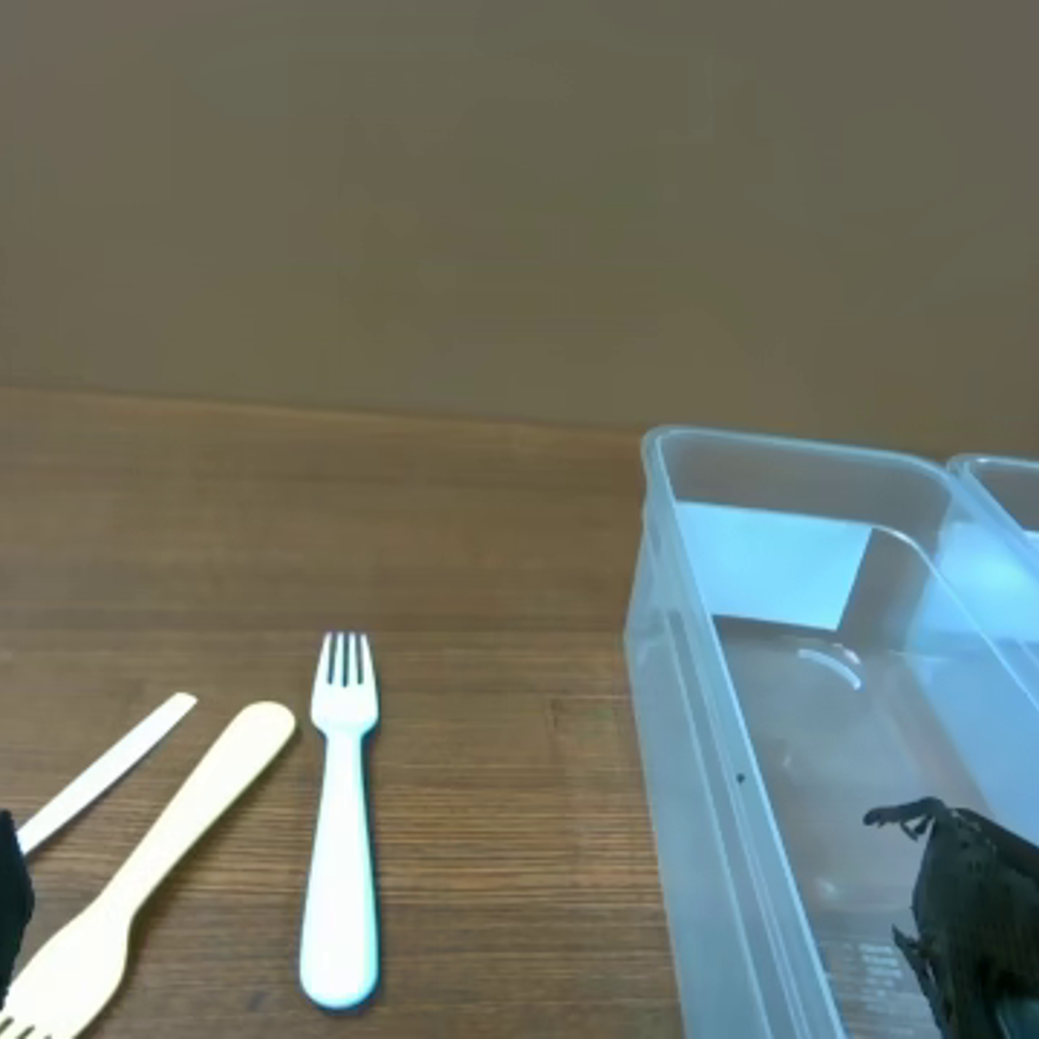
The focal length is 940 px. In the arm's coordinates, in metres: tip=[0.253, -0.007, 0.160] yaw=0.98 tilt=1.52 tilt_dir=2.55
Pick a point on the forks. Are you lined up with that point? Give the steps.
Forks: at (333, 841)
Where the gripper would land, going straight down: below the picture
Gap right in the picture ~ -0.027 m
Gap up in the picture ~ 0.150 m
Picture right, in the arm's axes = (cos(yaw), sin(yaw)) = (cos(0.98), sin(0.98)) = (0.557, 0.830)
Picture up, in the arm's axes = (-sin(yaw), cos(yaw)) = (-0.830, 0.557)
Move = gap right * picture right + gap up * picture up = -0.027 * (0.557, 0.830) + 0.150 * (-0.830, 0.557) = (-0.140, 0.061) m
New position = tip + move = (0.253, -0.007) + (-0.140, 0.061) = (0.113, 0.054) m
Length of the move = sqrt((-0.140)**2 + 0.061**2) = 0.153 m
Lined up (within 0.02 m)? 0.153 >= 0.02, so no
